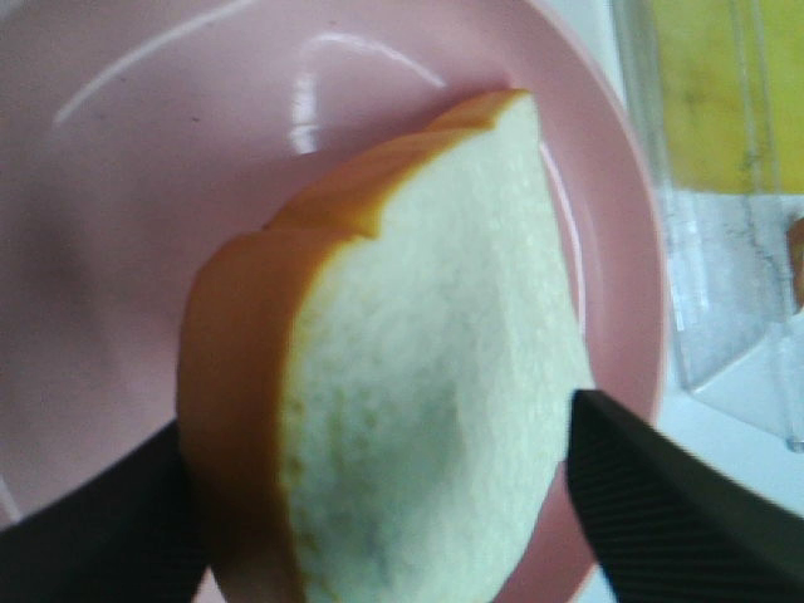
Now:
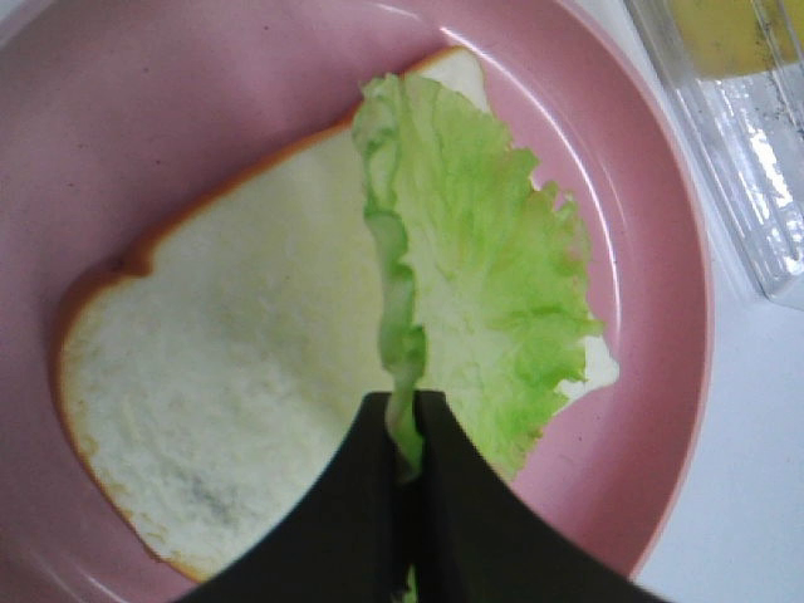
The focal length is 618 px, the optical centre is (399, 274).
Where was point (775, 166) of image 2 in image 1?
[726, 277]
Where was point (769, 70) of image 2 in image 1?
[745, 195]
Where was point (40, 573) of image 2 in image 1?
out of view
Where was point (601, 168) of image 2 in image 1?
[589, 241]
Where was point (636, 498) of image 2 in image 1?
[557, 549]
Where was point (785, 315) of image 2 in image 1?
[696, 411]
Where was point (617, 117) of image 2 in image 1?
[616, 199]
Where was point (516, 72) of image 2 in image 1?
[543, 136]
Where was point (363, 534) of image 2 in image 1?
on the gripper
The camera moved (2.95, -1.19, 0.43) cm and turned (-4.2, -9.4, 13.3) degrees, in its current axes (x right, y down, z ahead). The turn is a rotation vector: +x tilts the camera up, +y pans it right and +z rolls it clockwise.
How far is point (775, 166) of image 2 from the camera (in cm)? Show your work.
Same point in image 1: (726, 277)
Lens distortion: small
With the camera's turn undone = (726, 277) rotated by (4.2, 9.4, -13.3) degrees = (857, 133)
Parallax in x = 857 - 775 = 82 px
Pixels from centre = 857 - 399 = 458 px
Depth = (focal length × move right - pixels from centre × move ahead) / parallax = (618 × 2.95 - 458 × 0.43) / 82 = (1823.1 - 196.94) / 82 = 1626.16 / 82 = 19.8 cm
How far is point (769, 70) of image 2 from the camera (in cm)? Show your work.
Same point in image 1: (745, 195)
Lens distortion: small
With the camera's turn undone = (745, 195) rotated by (4.2, 9.4, -13.3) degrees = (862, 36)
Parallax in x = 862 - 769 = 93 px
Pixels from centre = 862 - 399 = 463 px
Depth = (focal length × move right - pixels from centre × move ahead) / parallax = (618 × 2.95 - 463 × 0.43) / 93 = (1823.1 - 199.09) / 93 = 1624.01 / 93 = 17.5 cm
